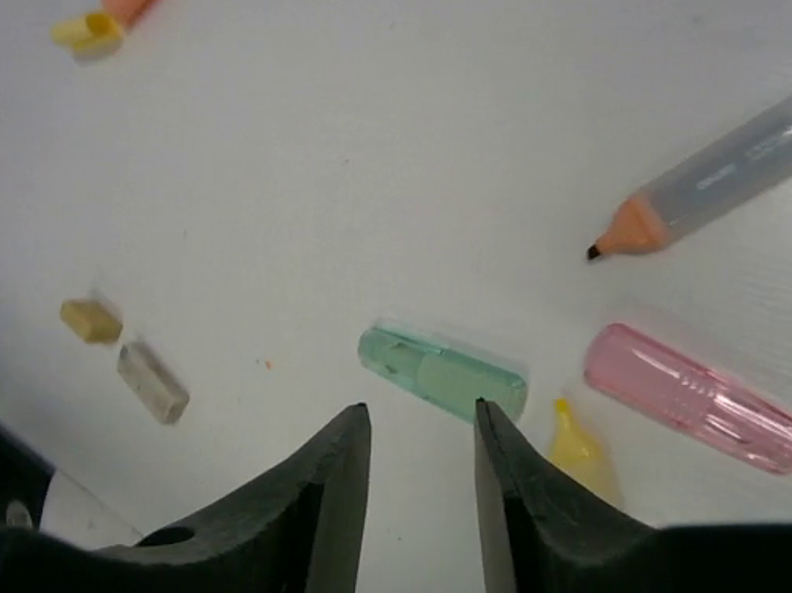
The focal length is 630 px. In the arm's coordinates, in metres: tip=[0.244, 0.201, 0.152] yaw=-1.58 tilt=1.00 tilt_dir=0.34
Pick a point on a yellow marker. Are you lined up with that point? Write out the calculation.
Yellow marker: pixel (578, 455)
Going straight down, the gripper lands at: (575, 389)
Error right in the image ≈ 0.003 m
Error up in the image ≈ -0.026 m
Image right, in the arm's axes = (cos(yaw), sin(yaw)) = (cos(-1.58), sin(-1.58)) = (-0.009, -1.000)
Image up, in the arm's axes = (-sin(yaw), cos(yaw)) = (1.000, -0.009)
Move = error right × image right + error up × image up = 0.003 × (-0.009, -1.000) + (-0.026) × (1.000, -0.009) = (-0.026, -0.003) m
New position = tip + move = (0.244, 0.201) + (-0.026, -0.003) = (0.218, 0.198) m
Length of the move = √((-0.026)² + (-0.003)²) = 0.026 m
Lined up (within 0.02 m)? 0.026 ≥ 0.02, so no
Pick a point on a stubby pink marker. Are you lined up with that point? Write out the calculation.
Stubby pink marker: pixel (627, 368)
Going straight down, the gripper lands at: (575, 389)
Error right in the image ≈ 0.023 m
Error up in the image ≈ 0.009 m
Image right, in the arm's axes = (cos(yaw), sin(yaw)) = (cos(-1.58), sin(-1.58)) = (-0.009, -1.000)
Image up, in the arm's axes = (-sin(yaw), cos(yaw)) = (1.000, -0.009)
Move = error right × image right + error up × image up = 0.023 × (-0.009, -1.000) + 0.009 × (1.000, -0.009) = (0.009, -0.023) m
New position = tip + move = (0.244, 0.201) + (0.009, -0.023) = (0.253, 0.178) m
Length of the move = √(0.009² + (-0.023)²) = 0.025 m
Lined up (within 0.02 m)? 0.025 ≥ 0.02, so no
